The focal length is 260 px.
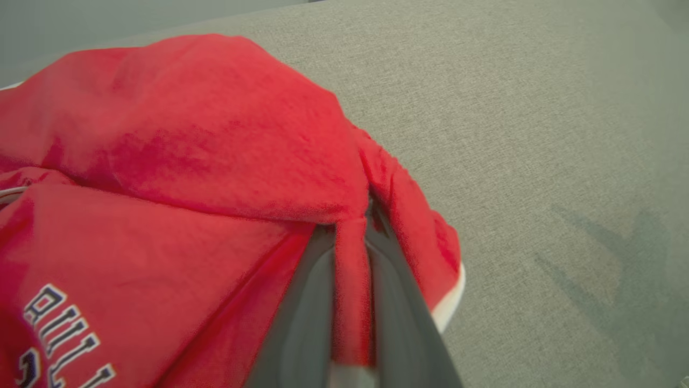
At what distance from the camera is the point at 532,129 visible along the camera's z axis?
0.716ft

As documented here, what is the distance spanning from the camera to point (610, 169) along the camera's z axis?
228 millimetres

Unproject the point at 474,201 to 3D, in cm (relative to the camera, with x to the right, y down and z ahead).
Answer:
(9.4, 1.1, 18.9)

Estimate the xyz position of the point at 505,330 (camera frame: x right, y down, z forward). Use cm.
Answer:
(10.2, 9.1, 16.2)

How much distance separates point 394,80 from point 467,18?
4.68 inches

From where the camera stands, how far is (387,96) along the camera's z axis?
209 millimetres

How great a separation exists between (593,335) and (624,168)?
0.534 feet

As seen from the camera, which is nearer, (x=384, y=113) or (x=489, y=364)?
(x=489, y=364)

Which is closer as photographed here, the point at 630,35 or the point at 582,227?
the point at 582,227

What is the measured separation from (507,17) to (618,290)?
0.899ft

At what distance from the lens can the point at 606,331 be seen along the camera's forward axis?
0.180 m

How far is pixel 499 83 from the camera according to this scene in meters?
0.228

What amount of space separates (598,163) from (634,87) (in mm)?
165

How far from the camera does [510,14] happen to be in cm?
27.2

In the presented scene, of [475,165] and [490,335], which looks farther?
[475,165]

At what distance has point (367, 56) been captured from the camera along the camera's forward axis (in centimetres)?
21.9

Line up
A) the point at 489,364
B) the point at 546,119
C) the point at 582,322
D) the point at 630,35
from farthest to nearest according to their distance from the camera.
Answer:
the point at 630,35 → the point at 546,119 → the point at 582,322 → the point at 489,364

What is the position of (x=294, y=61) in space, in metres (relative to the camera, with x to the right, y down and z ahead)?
(-0.040, -0.100, 0.209)

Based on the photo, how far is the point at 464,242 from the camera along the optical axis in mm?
175

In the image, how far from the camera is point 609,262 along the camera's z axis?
19.7cm

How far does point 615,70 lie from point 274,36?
383 millimetres

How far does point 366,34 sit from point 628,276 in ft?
0.967

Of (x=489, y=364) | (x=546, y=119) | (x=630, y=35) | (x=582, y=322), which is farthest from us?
(x=630, y=35)
